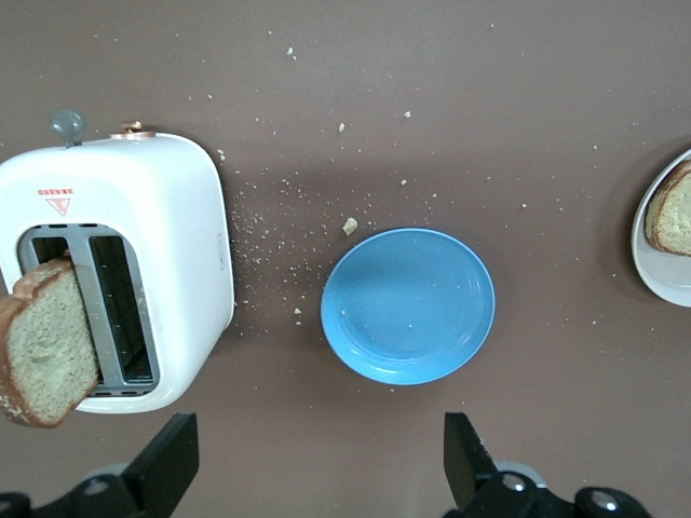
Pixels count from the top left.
What move in the plane normal to the approach direction makes the tool tip face the white toaster at [119, 286] head-on? Round it. Write numbers in words. Answer: left by seven inches, up by one inch
how far forward must the claw go to be level with the red warning triangle label at [56, 204]
Round it. Write numbers in words. Answer: five inches
In the direction the fingers point, how far is the white toaster at [119, 286] ahead of the jaws? Round it. Write numbers in words. Answer: seven inches
